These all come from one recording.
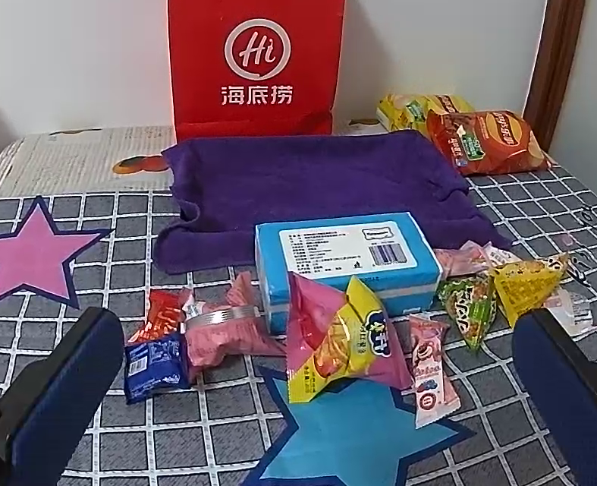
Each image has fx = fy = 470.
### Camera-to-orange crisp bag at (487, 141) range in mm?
It's about 624mm away.

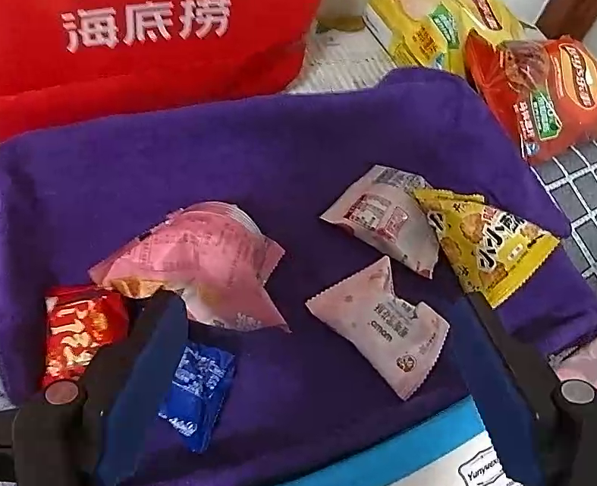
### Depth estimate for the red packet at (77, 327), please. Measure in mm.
It's roughly 198mm from the lens.

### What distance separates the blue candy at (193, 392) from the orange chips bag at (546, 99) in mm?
Roughly 340mm in a straight line.

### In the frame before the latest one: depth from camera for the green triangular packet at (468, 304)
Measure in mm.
Looks like 398mm.

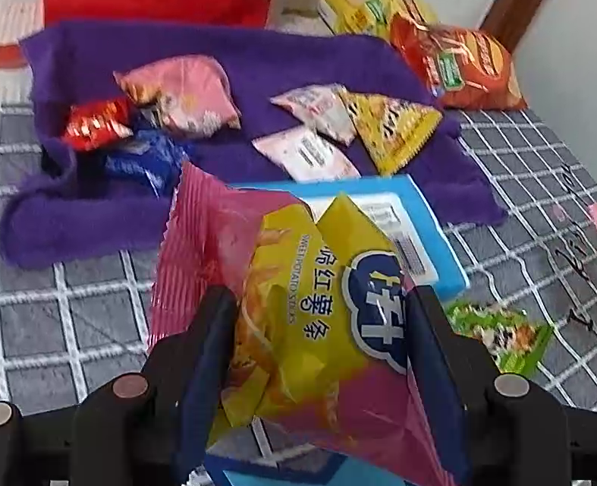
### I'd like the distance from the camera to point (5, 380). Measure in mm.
197mm, roughly.

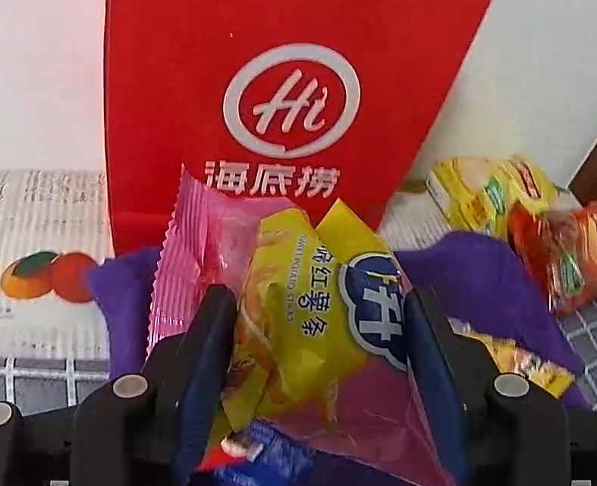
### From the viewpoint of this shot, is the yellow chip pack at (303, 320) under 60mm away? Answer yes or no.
No.

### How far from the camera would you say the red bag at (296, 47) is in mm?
238mm.

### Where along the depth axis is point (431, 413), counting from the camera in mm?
About 88mm.

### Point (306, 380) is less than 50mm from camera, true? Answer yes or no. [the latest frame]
No.

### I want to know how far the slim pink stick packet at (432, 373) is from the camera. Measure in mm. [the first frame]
The depth is 349mm.

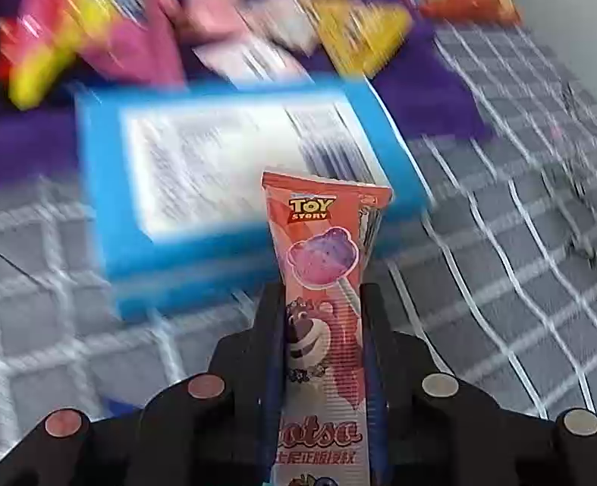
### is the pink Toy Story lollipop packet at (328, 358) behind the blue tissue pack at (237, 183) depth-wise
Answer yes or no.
No.

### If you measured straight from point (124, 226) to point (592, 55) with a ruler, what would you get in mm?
About 662mm apart.

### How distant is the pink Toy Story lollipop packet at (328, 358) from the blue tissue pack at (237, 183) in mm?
Best guess: 109mm.

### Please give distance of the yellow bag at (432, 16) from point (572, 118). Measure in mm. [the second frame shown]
About 154mm apart.

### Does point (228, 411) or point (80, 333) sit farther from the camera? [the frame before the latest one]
Point (80, 333) lies farther out.

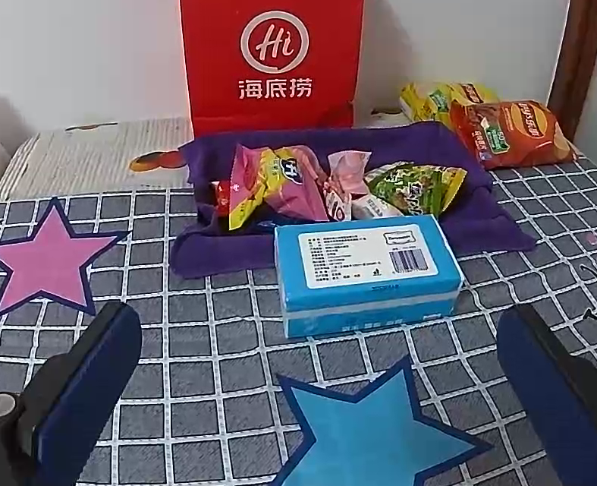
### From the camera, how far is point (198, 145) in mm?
Around 569mm.

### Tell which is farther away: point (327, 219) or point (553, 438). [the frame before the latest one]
Point (327, 219) is deeper.

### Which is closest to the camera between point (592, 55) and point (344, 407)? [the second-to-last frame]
That would be point (344, 407).

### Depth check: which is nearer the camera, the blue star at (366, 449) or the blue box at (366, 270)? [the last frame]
the blue star

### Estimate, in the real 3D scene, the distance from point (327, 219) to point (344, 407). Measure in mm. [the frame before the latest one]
Straight line: 49mm.

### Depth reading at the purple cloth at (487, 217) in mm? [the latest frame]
Maybe 489mm.

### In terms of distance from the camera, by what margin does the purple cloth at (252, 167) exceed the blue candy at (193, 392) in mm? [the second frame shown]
Looks like 83mm.

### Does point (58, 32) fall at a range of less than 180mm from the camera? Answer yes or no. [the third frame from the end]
No.

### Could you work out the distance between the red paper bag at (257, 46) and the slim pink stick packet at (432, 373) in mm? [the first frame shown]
Approximately 432mm.

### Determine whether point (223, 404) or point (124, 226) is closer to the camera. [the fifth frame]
Point (223, 404), I think.

